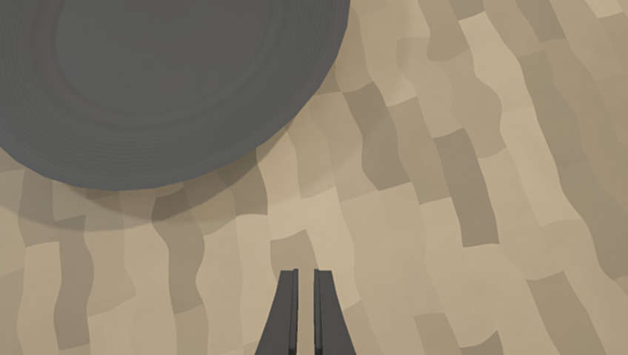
* **the plate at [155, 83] approach-axis distance ahead of gripper (cm):** 17.0
* **the plate vertical displacement from fingertip boresight, wrist camera (cm):** 3.9 up
* **lateral correction for the surface at [439, 96] (cm):** 8.3 right
* **the surface at [116, 246] depth from viewpoint (cm):** 23.7
* **the plate left/right from fingers (cm):** 10.1 left
* **left or right from the gripper to the surface at [21, 58]:** left
* **the surface at [116, 246] lateral side vs the fingertips:** left
